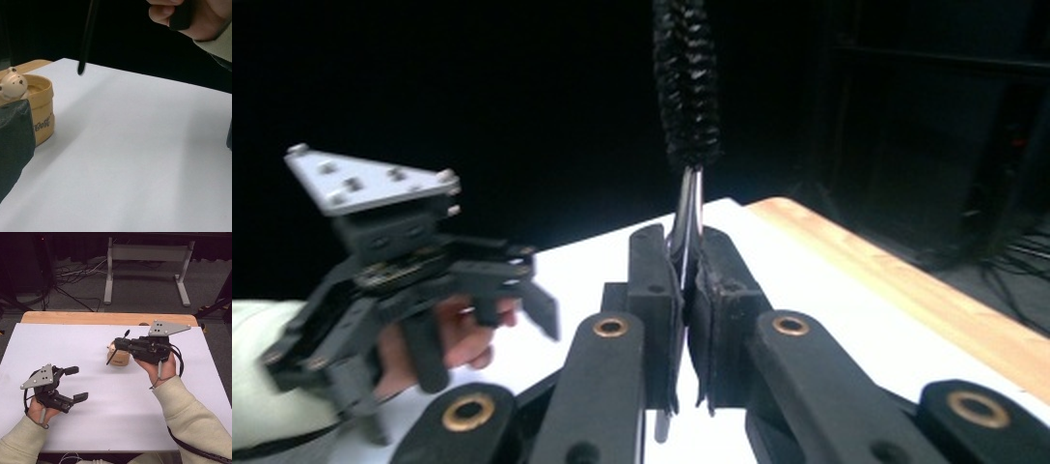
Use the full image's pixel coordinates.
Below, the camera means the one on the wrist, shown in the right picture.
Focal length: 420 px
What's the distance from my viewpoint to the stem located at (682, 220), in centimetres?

9.6cm

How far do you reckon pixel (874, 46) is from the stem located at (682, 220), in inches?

54.9in

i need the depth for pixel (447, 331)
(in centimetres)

28.3cm

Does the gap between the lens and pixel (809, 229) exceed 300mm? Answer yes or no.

yes

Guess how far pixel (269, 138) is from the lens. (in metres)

0.796m

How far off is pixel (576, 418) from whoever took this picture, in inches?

2.0in

